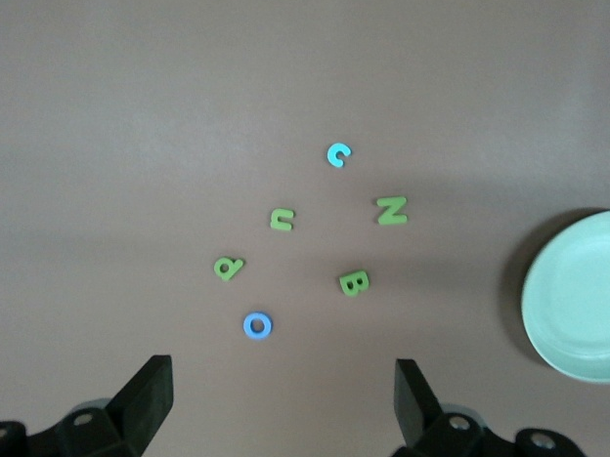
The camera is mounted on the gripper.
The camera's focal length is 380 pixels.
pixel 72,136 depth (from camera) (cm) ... 42.1
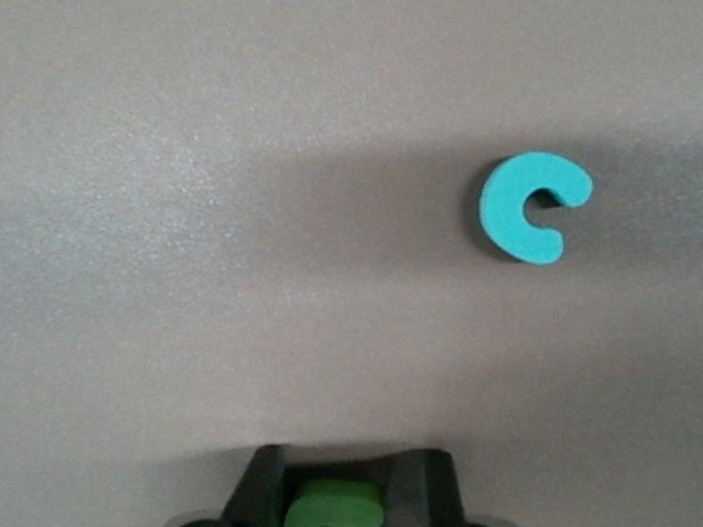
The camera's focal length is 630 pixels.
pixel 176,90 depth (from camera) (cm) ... 15.0
